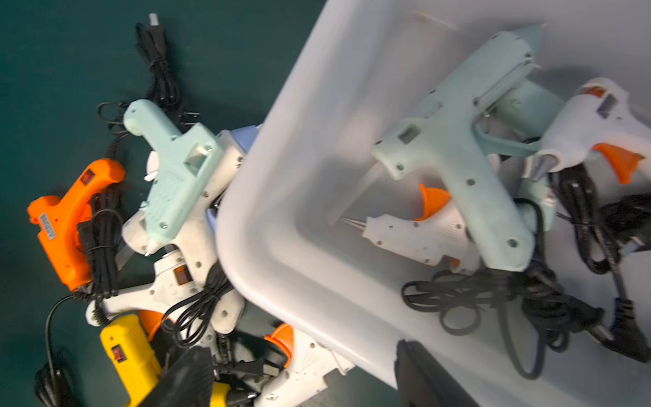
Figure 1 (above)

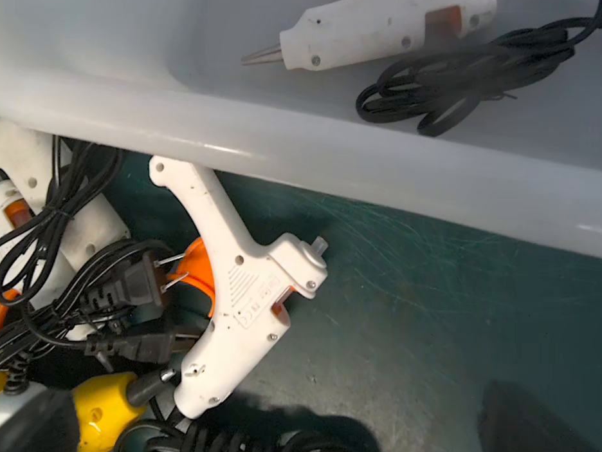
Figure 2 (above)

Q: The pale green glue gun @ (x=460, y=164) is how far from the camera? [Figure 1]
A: 9.2 in or so.
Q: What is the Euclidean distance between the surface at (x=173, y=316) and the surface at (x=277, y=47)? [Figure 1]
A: Estimated: 11.1 in.
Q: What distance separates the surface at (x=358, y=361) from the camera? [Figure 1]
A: It's 6.1 in away.
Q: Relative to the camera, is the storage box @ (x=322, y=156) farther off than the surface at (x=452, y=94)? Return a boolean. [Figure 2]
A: false
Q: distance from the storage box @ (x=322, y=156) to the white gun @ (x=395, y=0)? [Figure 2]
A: Just about 5.1 in.
